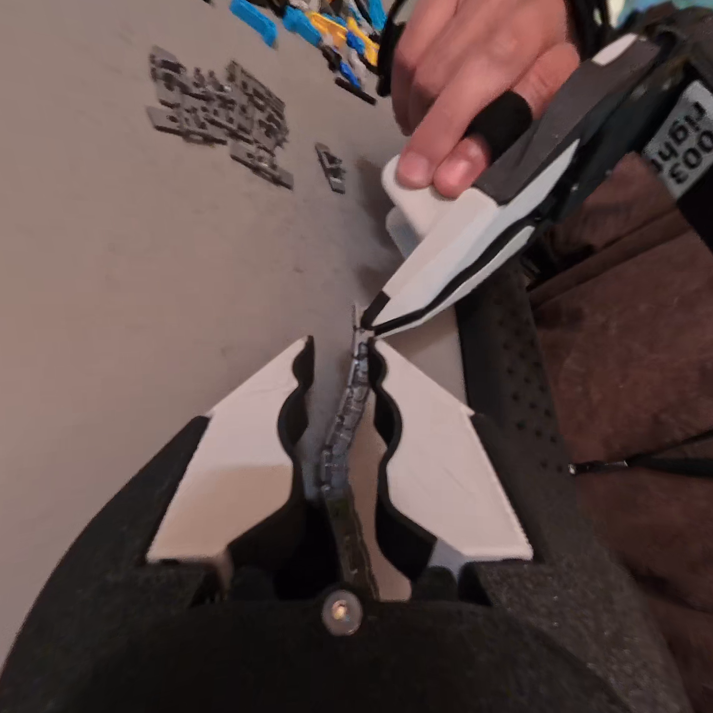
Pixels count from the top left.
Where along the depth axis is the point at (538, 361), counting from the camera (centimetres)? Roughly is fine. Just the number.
32
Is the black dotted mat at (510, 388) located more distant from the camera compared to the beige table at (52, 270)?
Yes
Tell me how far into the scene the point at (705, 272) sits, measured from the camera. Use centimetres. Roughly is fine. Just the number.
32
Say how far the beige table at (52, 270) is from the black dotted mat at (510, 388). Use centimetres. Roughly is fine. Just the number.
26
